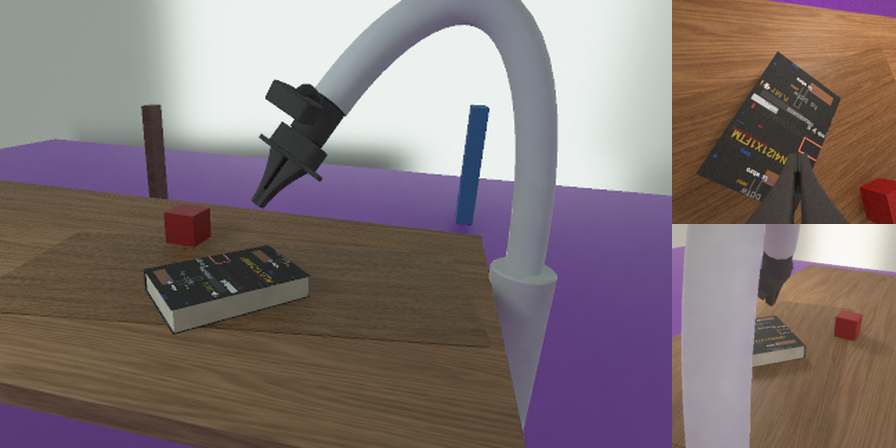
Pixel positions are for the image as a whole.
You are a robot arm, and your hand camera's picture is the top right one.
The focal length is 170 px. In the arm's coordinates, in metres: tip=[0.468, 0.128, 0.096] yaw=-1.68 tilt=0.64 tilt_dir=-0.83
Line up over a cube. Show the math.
Cube: pixel (888, 202)
Spot straight below the gripper: (768, 156)
Offset right in the image ≈ 0.166 m
Offset up in the image ≈ -0.071 m
Image right, in the arm's axes = (cos(yaw), sin(yaw)) = (cos(-1.68), sin(-1.68)) = (-0.109, -0.994)
Image up, in the arm's axes = (-sin(yaw), cos(yaw)) = (0.994, -0.109)
Move = offset right * image right + offset up * image up = 0.166 * (-0.109, -0.994) + (-0.071) * (0.994, -0.109) = (-0.089, -0.157) m
Target = tip + move = (0.468, 0.128) + (-0.089, -0.157) = (0.379, -0.029) m
Length of the move = sqrt((-0.089)^2 + (-0.157)^2) = 0.180 m
Lined up before moving (within 0.02 m)? 0.180 >= 0.02, so no
